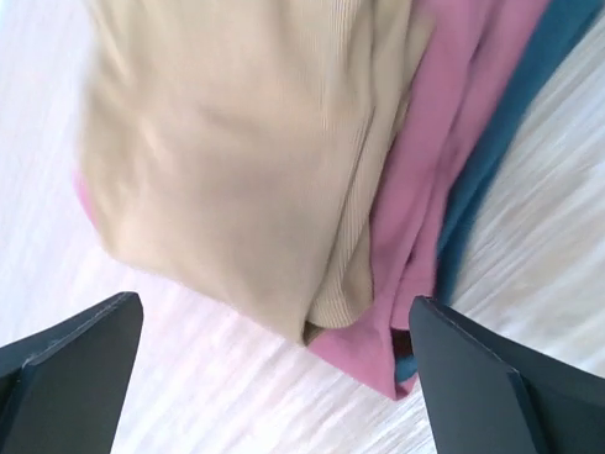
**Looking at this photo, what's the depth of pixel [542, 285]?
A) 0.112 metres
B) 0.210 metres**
B

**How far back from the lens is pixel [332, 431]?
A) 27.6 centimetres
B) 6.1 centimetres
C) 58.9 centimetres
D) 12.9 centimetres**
A

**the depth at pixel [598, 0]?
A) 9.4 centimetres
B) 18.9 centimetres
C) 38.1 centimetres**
B

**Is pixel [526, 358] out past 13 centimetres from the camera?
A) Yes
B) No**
B

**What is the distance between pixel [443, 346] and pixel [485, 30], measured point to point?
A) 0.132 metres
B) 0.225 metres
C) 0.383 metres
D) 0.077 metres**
A

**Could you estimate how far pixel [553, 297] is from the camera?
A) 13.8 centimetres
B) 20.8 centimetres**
B

